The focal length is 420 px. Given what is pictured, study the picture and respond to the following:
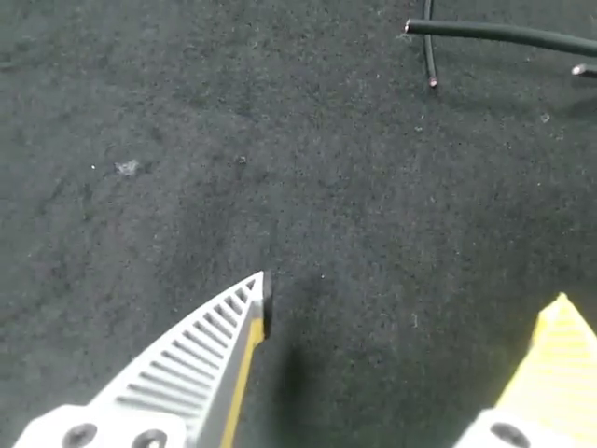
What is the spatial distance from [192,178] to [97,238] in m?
0.04

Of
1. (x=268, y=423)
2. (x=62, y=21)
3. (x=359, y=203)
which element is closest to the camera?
(x=268, y=423)

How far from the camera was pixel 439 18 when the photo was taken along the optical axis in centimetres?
18.5

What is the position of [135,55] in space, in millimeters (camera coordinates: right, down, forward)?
(-63, -67, 176)

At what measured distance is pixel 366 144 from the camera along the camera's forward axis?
0.541 ft

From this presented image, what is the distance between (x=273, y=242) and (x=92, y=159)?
76mm

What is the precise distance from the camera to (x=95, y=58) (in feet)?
0.57

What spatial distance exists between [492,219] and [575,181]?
0.04m

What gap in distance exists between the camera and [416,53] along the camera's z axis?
0.18 m

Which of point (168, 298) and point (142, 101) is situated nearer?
point (168, 298)

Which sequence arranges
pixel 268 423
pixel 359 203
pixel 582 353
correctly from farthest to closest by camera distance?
pixel 359 203 → pixel 268 423 → pixel 582 353

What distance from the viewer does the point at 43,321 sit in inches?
5.56

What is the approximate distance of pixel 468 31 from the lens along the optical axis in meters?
0.18

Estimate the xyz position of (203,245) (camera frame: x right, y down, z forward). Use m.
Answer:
(-0.030, 0.009, 0.151)

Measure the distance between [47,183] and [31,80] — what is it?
0.154 feet

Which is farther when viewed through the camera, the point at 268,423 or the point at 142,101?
the point at 142,101

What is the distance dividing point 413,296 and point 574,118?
0.10 m

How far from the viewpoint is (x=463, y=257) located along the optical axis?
0.497ft

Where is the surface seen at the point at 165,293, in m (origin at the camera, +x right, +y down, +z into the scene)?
(-0.042, 0.026, 0.145)

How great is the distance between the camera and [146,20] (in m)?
0.18

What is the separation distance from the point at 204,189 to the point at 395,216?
0.234ft

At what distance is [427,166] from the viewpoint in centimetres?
16.2

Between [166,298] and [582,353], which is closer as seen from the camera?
[582,353]
